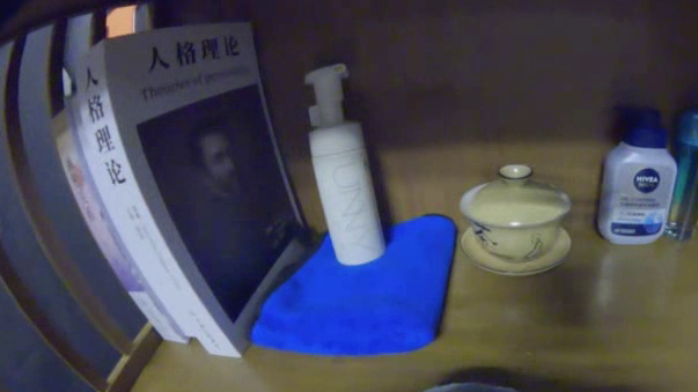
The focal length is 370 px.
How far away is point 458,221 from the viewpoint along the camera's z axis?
1.099 feet

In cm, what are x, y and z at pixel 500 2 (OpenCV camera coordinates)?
(9.7, -18.4, 24.1)

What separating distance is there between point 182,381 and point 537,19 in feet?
1.38

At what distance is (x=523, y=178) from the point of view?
0.837 feet

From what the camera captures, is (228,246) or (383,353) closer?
(383,353)

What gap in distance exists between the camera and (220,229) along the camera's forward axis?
0.27 meters

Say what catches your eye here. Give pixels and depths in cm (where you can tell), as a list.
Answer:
- white pump bottle (344, 175): 29.7 cm
- wooden countertop (647, 360): 14.3 cm
- blue cap (643, 131): 21.8 cm
- folded blue cloth (364, 296): 25.2 cm
- lidded tea bowl (515, 212): 23.6 cm
- slatted side rail (45, 235)

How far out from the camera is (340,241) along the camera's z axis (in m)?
0.31

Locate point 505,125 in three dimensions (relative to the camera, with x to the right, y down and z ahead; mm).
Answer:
(123, -71, 285)

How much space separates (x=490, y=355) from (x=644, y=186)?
19.9cm

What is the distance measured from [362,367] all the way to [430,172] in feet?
0.64

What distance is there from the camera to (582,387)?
5.71 inches

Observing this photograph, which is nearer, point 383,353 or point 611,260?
point 383,353

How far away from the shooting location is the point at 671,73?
0.21 metres

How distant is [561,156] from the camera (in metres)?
0.28

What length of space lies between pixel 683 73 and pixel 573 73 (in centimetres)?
10.2

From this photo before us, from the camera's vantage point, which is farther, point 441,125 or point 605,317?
point 441,125

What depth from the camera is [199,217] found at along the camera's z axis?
0.811 feet
